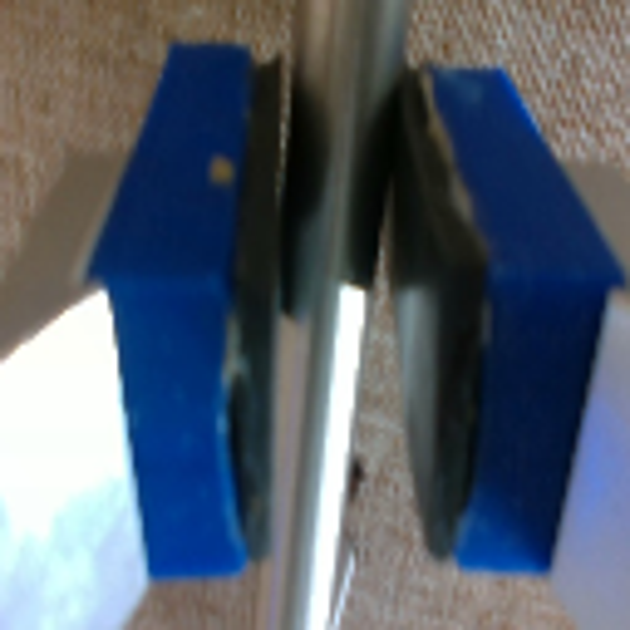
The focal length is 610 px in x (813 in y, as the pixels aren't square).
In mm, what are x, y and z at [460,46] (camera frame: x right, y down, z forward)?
(48, -66, 202)

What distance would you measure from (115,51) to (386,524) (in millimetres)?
175

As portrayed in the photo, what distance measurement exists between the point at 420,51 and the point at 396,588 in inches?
6.68

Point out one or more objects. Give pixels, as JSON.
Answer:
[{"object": "clamp", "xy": [346, 297]}, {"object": "clench", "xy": [351, 150]}]

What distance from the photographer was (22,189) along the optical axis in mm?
236

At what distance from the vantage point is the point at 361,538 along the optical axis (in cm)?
26.4

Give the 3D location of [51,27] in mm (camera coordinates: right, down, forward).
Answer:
(-93, -75, 216)

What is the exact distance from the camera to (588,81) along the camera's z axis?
0.656 ft

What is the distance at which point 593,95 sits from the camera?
0.20 meters

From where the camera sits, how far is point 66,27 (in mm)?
215

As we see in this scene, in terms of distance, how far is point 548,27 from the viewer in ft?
0.64

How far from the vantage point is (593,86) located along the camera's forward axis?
0.657 ft

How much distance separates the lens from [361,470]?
0.831 feet

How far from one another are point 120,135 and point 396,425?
0.441 feet

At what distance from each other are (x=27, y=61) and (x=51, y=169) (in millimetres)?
30
